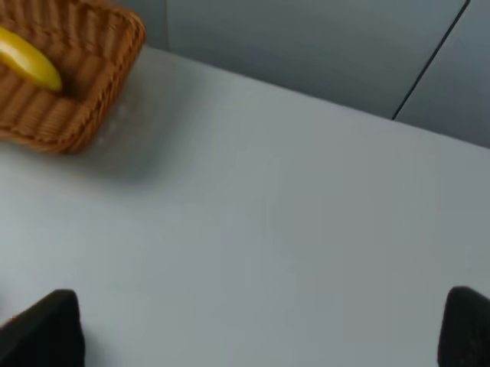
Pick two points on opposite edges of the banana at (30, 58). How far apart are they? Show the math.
Actual span ≈ 3.5 cm
Edge pixels: (18, 74), (37, 50)
Span in pixels = √((37 - 18)² + (74 - 50)²) = 31 px
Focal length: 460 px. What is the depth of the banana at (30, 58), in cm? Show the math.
Distance from the camera = focal length · actual span / span in pixels = 460 · 3.5 / 31 = 51.9 cm
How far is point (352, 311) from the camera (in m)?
0.48
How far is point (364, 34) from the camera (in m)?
0.60
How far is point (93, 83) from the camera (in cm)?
56.8
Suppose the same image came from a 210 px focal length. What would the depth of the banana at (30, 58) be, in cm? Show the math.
Distance from the camera = focal length · actual span / span in pixels = 210 · 3.5 / 31 = 23.7 cm
